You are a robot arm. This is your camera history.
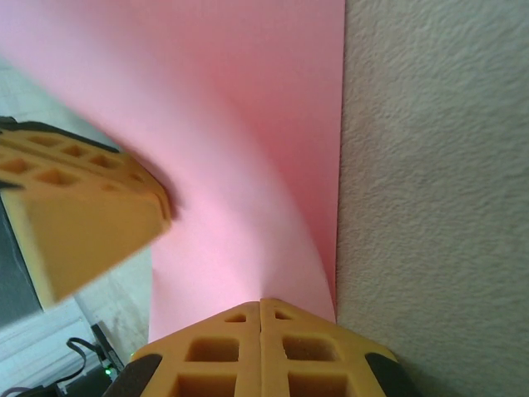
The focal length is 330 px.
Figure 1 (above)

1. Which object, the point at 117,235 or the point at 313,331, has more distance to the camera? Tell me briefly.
The point at 117,235, I'd say.
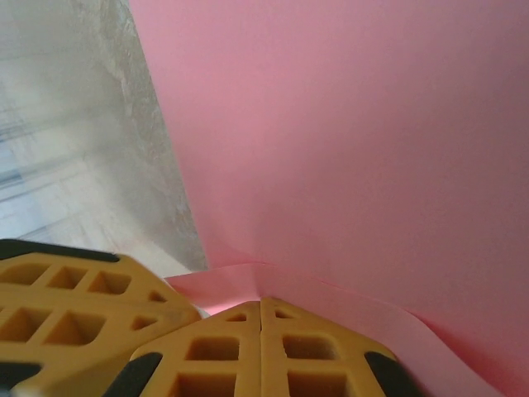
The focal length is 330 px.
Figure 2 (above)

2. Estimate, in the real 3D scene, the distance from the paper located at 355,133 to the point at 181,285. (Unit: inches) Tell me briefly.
3.2 inches or so.
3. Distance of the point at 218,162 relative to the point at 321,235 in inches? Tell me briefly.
Around 1.3 inches.
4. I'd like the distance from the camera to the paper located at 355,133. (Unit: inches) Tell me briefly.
Approximately 2.0 inches.
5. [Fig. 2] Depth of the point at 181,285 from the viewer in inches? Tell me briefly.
The point at 181,285 sits about 4.2 inches away.
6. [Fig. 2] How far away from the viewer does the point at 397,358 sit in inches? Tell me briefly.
Approximately 2.4 inches.
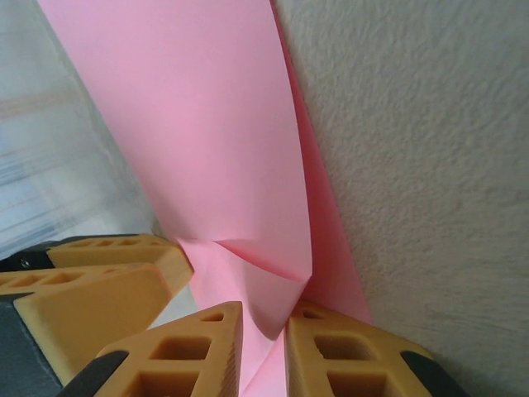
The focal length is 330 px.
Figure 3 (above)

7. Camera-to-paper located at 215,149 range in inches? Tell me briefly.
Depth: 3.4 inches.
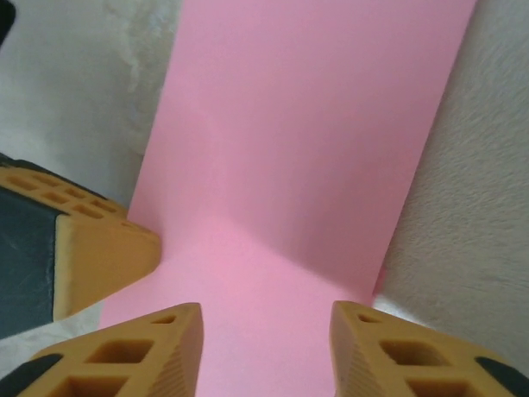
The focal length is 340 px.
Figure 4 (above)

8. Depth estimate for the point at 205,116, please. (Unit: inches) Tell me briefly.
Around 5.1 inches.
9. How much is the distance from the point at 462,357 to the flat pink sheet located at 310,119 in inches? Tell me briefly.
Around 2.8 inches.
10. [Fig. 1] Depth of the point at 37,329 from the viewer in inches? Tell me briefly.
It's about 26.2 inches away.
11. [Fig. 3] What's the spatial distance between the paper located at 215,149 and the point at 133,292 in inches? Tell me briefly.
2.2 inches
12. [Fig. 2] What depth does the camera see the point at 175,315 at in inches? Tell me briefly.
About 3.4 inches from the camera.
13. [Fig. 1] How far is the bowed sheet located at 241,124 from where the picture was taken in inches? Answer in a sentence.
The camera is 2.7 inches from the bowed sheet located at 241,124.
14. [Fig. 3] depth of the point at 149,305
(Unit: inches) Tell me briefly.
It's 4.3 inches away.
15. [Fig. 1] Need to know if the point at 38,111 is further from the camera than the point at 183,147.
Yes.
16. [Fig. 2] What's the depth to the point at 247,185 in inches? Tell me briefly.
Depth: 3.0 inches.
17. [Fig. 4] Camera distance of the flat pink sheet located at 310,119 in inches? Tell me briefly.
It's about 4.1 inches away.
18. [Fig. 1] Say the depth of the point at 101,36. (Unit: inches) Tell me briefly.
I'd say 3.8 inches.
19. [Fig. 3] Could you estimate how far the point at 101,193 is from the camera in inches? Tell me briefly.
The point at 101,193 sits about 8.0 inches away.
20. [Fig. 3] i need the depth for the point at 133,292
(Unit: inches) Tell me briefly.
I'd say 4.1 inches.
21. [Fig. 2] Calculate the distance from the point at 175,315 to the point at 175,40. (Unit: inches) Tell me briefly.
It comes to 2.7 inches.
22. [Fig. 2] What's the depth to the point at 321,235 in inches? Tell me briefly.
It's about 2.6 inches away.
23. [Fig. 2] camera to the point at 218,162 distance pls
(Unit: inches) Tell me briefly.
Around 3.2 inches.
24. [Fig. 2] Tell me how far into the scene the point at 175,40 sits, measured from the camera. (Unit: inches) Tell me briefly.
Its depth is about 2.9 inches.
